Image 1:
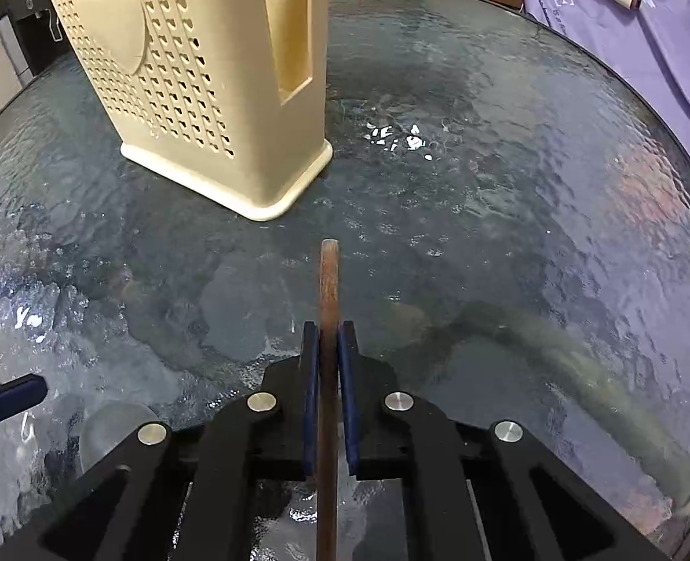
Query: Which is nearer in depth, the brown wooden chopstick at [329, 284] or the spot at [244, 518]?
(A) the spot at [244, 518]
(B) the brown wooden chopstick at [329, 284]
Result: (A) the spot at [244, 518]
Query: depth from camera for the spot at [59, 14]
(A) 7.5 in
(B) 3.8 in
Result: (B) 3.8 in
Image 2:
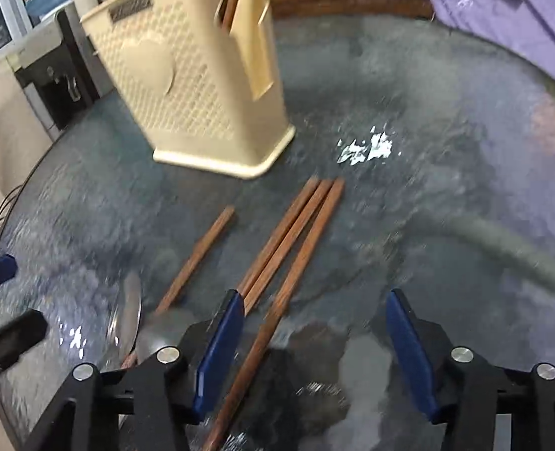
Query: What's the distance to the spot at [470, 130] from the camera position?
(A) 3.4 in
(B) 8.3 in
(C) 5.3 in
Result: (B) 8.3 in
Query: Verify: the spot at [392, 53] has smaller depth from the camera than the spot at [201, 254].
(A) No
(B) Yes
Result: (A) No
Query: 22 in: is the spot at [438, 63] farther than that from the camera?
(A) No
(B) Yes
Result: (A) No
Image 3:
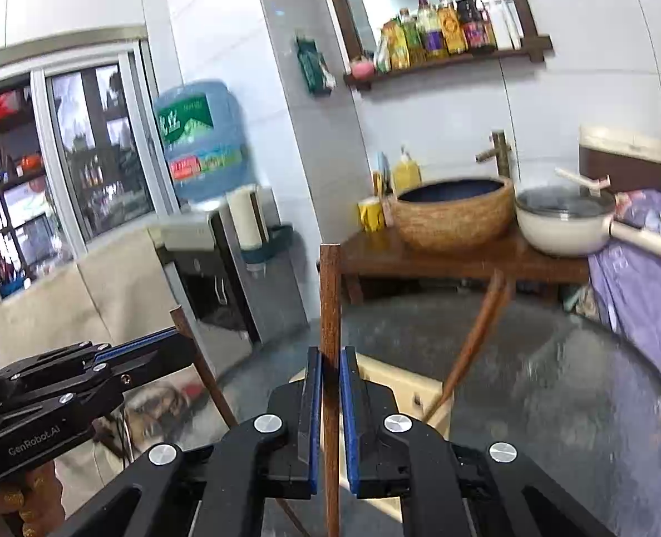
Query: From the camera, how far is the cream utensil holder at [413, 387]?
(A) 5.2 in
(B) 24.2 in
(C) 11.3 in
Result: (C) 11.3 in
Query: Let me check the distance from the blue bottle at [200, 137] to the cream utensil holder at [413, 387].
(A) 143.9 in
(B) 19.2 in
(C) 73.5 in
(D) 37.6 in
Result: (D) 37.6 in
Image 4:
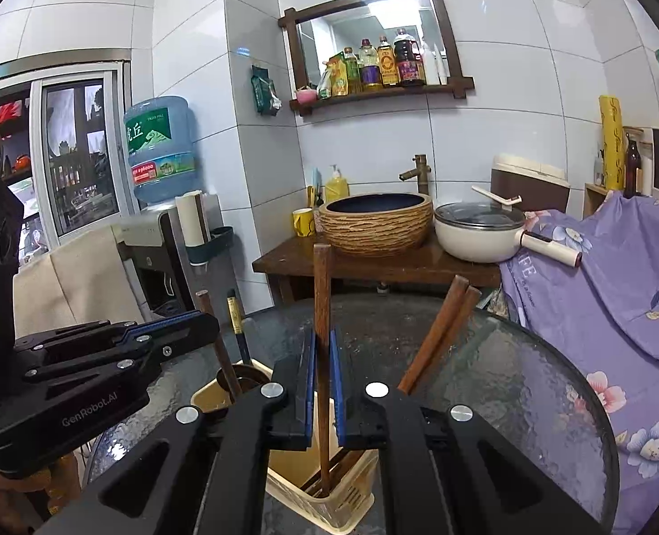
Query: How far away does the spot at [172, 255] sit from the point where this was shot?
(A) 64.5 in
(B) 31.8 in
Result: (B) 31.8 in
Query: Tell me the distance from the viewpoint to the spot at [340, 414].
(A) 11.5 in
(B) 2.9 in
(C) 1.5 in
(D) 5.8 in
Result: (B) 2.9 in
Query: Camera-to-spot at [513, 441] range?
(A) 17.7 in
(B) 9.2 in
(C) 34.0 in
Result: (B) 9.2 in
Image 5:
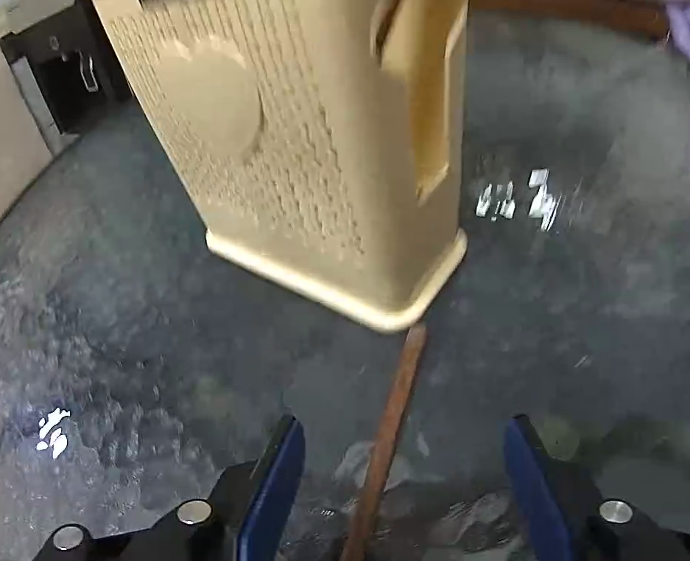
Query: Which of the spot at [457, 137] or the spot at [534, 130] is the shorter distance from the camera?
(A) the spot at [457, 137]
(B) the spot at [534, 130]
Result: (A) the spot at [457, 137]
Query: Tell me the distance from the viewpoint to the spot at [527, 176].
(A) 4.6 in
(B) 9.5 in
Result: (B) 9.5 in
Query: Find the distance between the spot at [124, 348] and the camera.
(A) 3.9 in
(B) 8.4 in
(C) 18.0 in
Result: (B) 8.4 in
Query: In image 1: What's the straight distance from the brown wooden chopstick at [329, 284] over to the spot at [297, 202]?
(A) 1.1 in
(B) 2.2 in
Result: (B) 2.2 in
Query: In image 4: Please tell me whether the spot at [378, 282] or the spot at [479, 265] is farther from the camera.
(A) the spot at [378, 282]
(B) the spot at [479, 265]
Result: (A) the spot at [378, 282]
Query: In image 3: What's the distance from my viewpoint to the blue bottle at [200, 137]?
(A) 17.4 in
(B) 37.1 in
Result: (B) 37.1 in
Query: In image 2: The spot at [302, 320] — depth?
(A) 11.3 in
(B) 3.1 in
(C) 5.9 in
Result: (C) 5.9 in
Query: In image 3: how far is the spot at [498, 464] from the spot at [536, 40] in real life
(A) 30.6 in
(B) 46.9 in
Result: (B) 46.9 in
